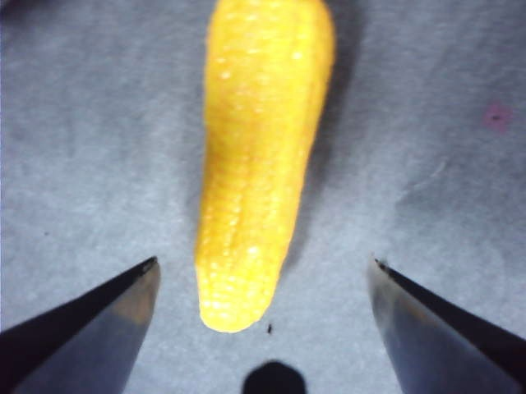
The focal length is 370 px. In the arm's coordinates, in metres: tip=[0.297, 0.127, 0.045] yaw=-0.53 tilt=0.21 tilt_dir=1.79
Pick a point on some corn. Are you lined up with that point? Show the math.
Corn: pixel (259, 157)
Spot straight below the gripper: (278, 241)
Error right in the picture ≈ -0.003 m
Error up in the picture ≈ 0.041 m
Picture right, in the arm's axes = (cos(yaw), sin(yaw)) = (cos(-0.53), sin(-0.53)) = (0.863, -0.506)
Picture up, in the arm's axes = (-sin(yaw), cos(yaw)) = (0.506, 0.863)
Move = error right * picture right + error up * picture up = -0.003 * (0.863, -0.506) + 0.041 * (0.506, 0.863) = (0.018, 0.037) m
Goal = tip + move = (0.297, 0.127) + (0.018, 0.037) = (0.315, 0.164) m
Length of the move = sqrt(0.018^2 + 0.037^2) = 0.041 m
Lined up (within 0.02 m)? 0.041 >= 0.02, so no
